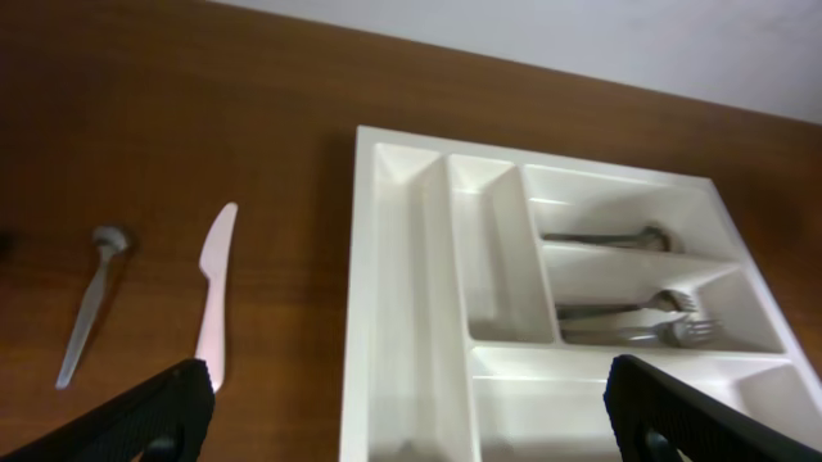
**Which sideways nudge to the white serrated plastic knife at [215, 338] is the risky one with the fork at [683, 334] nearby, right or left from the camera's view?
a. left
b. right**
b. right

**Using screen coordinates where y increases downward, is the dy needed to move a cursor from the shiny metal spoon at [109, 236] to the fork at [683, 334] positive or negative?
a. negative
b. positive**
b. positive

**If one arm comes in from the left edge of the photo and another from the right, which arm is nearer to the fork at [683, 334], left or right?
a. left
b. right**
b. right

**If the gripper's lateral error is its position minus the shiny metal spoon at [109, 236]'s, with leftward positive in the camera view, is that error positive or negative?
a. positive
b. negative**
b. negative

